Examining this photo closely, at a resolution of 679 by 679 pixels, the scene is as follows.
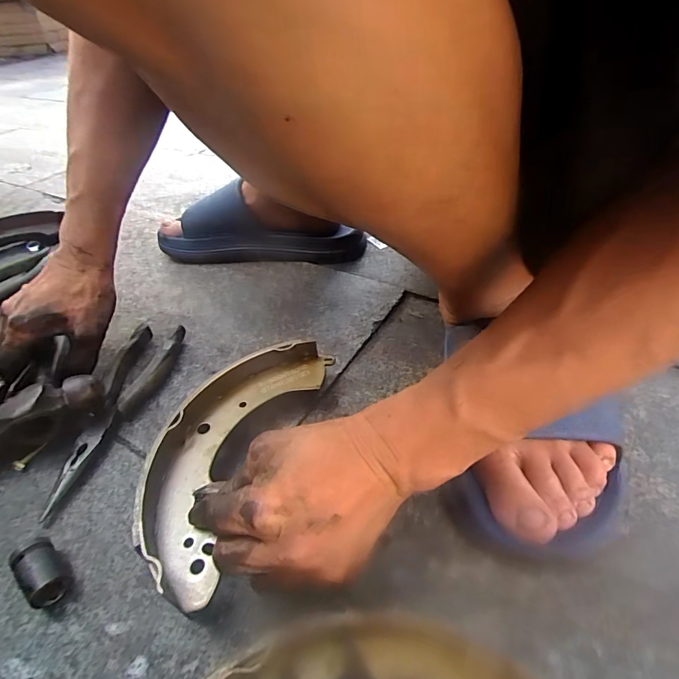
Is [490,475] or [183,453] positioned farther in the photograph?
[183,453]

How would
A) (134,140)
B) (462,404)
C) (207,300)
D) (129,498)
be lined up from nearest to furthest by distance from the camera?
(462,404) → (129,498) → (134,140) → (207,300)

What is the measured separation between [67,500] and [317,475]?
0.710 feet

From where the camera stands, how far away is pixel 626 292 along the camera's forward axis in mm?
186

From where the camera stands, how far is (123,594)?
258 millimetres

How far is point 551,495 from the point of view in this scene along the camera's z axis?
0.249m

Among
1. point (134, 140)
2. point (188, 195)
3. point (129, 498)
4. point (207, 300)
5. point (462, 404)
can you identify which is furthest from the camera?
point (188, 195)

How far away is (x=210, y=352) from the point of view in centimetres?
42.3

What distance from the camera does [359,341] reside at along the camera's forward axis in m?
0.420

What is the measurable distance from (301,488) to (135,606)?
0.470ft

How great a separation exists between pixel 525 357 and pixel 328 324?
258mm

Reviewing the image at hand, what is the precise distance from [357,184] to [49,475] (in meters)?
0.337

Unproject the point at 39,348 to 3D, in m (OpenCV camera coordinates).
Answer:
(-0.263, 0.008, 0.363)

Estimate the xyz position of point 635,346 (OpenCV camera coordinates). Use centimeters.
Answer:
(13.6, 0.3, 18.9)

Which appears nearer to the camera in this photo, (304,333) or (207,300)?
(304,333)

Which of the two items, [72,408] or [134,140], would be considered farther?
[134,140]

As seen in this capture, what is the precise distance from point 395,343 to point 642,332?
0.246 m

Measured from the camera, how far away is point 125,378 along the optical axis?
0.397m

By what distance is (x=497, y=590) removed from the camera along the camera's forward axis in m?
0.242

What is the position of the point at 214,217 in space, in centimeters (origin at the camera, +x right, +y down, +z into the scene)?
(-16.2, -15.9, 53.7)

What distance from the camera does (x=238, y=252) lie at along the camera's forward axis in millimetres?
556

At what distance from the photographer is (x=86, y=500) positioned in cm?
31.0

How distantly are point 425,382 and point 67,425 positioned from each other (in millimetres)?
301
